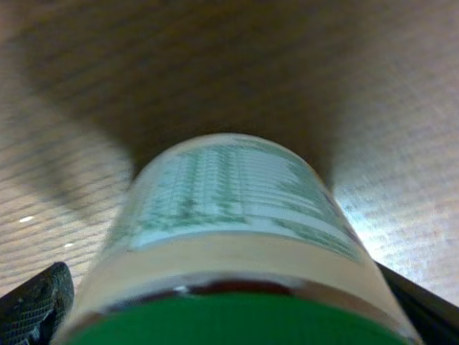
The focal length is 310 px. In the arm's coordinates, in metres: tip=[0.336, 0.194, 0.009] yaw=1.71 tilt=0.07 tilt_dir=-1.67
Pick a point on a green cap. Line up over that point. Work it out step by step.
Green cap: pixel (232, 319)
Spot straight below the gripper: (204, 243)
Error right in the picture ≈ 0.008 m
Error up in the picture ≈ 0.033 m, after correcting for the viewing angle (in raw pixels, the point is below the landing spot)
Picture right, in the arm's axes = (cos(yaw), sin(yaw)) = (cos(1.71), sin(1.71)) = (-0.139, 0.990)
Picture up, in the arm's axes = (-sin(yaw), cos(yaw)) = (-0.990, -0.139)
Move = error right · picture right + error up · picture up = 0.008 · (-0.139, 0.990) + 0.033 · (-0.990, -0.139) = (-0.034, 0.003) m
New position = tip + move = (0.336, 0.194) + (-0.034, 0.003) = (0.302, 0.197) m
Length of the move = √((-0.034)² + 0.003²) = 0.034 m
Lined up before moving (within 0.02 m)? 0.034 ≥ 0.02, so no
